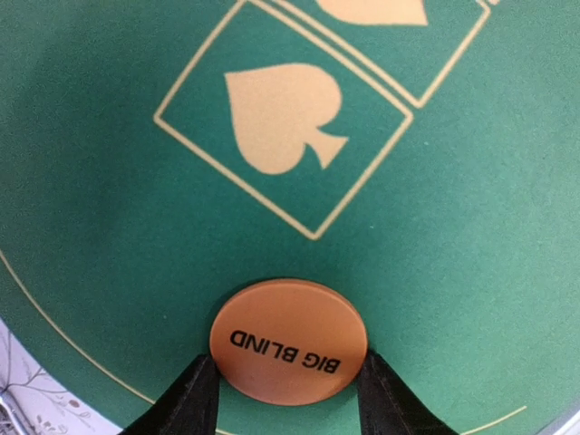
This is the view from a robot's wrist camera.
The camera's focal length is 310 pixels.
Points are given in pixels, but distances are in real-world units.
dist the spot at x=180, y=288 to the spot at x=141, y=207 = 27 millimeters
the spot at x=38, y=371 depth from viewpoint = 107 millimeters
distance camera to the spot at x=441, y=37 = 68 millimeters
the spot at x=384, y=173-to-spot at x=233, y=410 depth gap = 22 millimeters
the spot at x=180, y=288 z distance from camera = 87 millimeters
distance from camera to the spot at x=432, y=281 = 84 millimeters
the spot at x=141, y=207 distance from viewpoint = 82 millimeters
